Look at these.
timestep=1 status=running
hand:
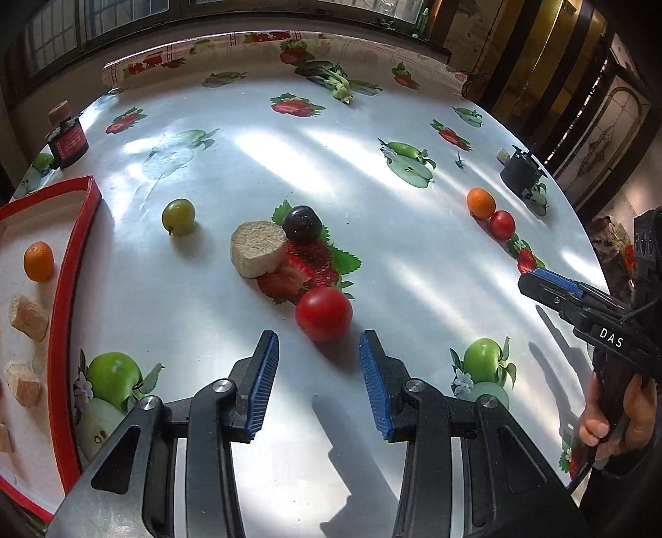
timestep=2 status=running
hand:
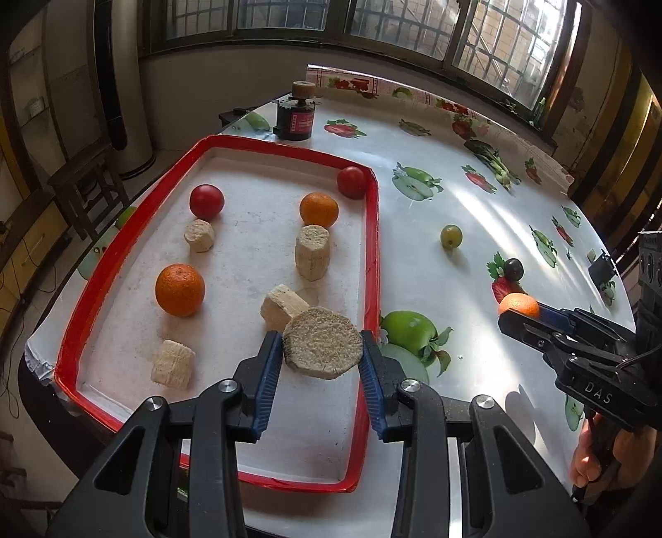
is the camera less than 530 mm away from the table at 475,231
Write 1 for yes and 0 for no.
1
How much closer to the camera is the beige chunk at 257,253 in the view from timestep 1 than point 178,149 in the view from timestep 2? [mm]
1510 mm
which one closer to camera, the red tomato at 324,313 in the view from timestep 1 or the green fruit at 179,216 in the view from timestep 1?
the red tomato
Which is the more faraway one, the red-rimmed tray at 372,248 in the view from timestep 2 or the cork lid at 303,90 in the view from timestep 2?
the cork lid
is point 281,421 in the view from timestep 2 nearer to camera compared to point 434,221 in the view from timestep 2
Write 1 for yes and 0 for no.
1
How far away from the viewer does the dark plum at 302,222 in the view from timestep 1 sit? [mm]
approx. 170 mm
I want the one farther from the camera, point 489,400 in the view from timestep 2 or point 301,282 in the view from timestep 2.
point 301,282 in the view from timestep 2
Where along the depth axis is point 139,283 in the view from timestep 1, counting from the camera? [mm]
approx. 151 mm
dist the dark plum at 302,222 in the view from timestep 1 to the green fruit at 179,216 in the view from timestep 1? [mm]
approx. 90 mm
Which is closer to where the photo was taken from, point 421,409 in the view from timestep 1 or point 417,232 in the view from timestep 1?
point 421,409 in the view from timestep 1
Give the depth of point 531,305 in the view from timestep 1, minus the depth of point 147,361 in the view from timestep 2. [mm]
59 mm
